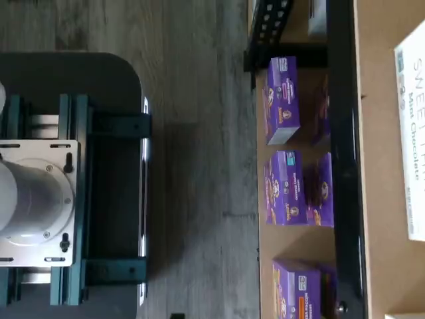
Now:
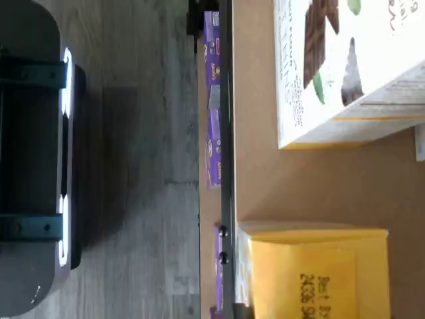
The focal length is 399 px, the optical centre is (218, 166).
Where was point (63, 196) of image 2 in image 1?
[142, 237]
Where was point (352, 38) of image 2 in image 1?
out of view
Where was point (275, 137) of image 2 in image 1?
[405, 231]
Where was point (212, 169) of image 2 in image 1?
[279, 210]
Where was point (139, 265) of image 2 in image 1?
[199, 296]
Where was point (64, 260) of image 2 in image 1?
[142, 299]
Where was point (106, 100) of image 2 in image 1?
[168, 136]
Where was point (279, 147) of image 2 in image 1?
[411, 238]
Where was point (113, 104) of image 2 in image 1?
[174, 140]
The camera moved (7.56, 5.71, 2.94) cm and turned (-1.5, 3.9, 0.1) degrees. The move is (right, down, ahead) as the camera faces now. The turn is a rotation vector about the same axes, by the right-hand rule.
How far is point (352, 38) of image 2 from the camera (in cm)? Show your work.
Match in image 1: out of view, so can't triangulate
Estimated depth ≈ 14.2 cm
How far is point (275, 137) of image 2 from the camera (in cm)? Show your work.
Match in image 1: (405, 231)
Lens distortion: small
Without the rotation = (405, 231) rotated by (1.5, -3.9, -0.1) degrees = (372, 218)
Parallax in x = 372 − 275 = 97 px
Pixels from centre = 372 − 218 = 154 px
Depth = (focal length × move right − pixels from centre × move ahead) / parallax = (399 × 7.56 − 154 × 2.94) / 97 = (3016.44 − 452.76) / 97 = 2563.68 / 97 = 26.4 cm
